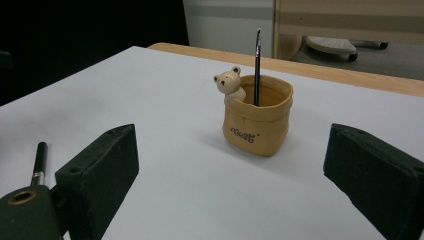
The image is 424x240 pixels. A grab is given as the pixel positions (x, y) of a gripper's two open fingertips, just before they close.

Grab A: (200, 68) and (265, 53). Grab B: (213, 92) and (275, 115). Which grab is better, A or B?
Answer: B

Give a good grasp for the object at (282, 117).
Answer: [[215, 98], [284, 78]]

